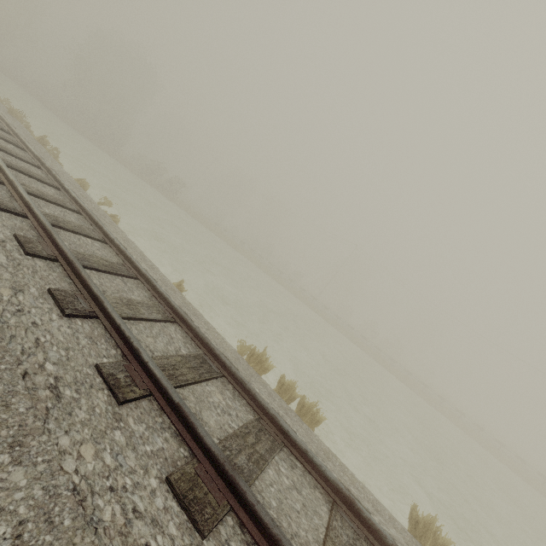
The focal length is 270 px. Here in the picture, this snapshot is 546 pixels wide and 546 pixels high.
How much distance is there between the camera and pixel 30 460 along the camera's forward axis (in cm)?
205

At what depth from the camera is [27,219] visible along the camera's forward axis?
16.1 feet

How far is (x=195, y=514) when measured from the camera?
89.8 inches

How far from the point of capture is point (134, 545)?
1954 mm

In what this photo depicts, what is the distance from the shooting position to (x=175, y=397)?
3049 millimetres

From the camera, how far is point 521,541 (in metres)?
11.1

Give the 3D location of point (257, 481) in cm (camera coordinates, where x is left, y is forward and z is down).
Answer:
(18, 309, 236)

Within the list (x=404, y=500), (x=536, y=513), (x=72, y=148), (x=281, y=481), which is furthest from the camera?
(x=72, y=148)

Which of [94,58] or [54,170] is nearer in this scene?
[54,170]

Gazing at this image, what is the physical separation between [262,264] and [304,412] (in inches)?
1263

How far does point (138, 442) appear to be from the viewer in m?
2.57

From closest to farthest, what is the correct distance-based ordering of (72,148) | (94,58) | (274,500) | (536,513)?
(274,500), (536,513), (72,148), (94,58)

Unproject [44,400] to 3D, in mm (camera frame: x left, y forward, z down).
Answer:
(2065, 2471, 1154)

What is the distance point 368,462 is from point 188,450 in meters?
7.88

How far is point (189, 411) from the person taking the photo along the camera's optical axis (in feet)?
9.87

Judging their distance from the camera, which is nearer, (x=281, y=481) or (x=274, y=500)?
(x=274, y=500)

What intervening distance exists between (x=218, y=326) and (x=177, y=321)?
529 centimetres

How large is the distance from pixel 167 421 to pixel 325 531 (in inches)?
86.3

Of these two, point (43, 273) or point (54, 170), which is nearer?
point (43, 273)

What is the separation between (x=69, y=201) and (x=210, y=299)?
660 centimetres

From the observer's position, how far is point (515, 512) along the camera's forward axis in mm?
14055

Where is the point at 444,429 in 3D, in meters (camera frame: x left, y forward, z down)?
(-13.71, 21.88, 12.54)
